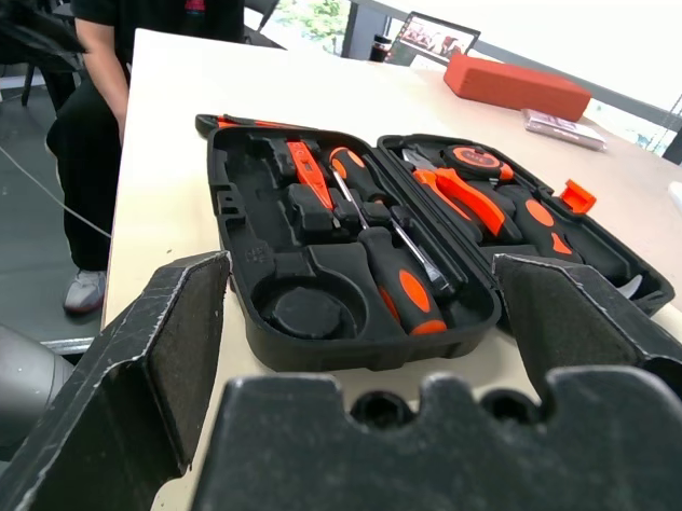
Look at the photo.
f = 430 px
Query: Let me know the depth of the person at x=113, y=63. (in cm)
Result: 96.8cm
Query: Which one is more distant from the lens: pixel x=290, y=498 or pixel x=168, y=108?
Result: pixel x=168, y=108
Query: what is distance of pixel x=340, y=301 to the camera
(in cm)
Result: 22.9cm
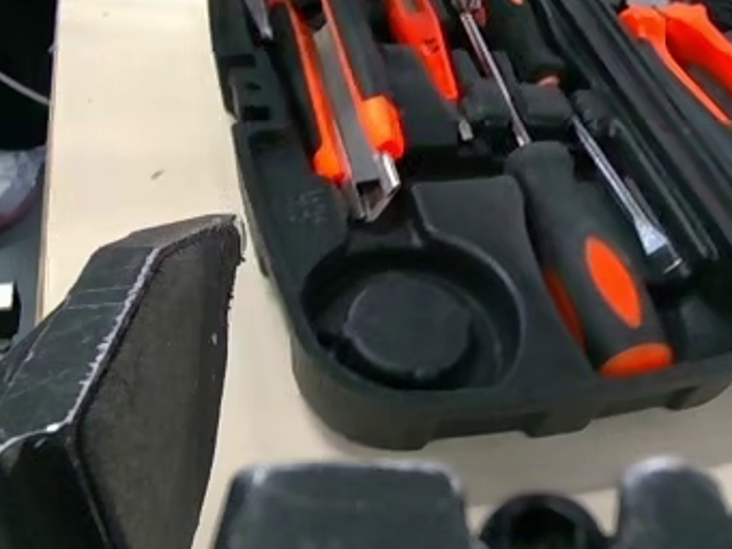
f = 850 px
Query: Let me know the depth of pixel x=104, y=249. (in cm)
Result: 7.9cm
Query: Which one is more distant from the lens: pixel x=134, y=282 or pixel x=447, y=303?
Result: pixel x=447, y=303
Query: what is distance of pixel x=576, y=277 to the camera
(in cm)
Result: 23.9cm
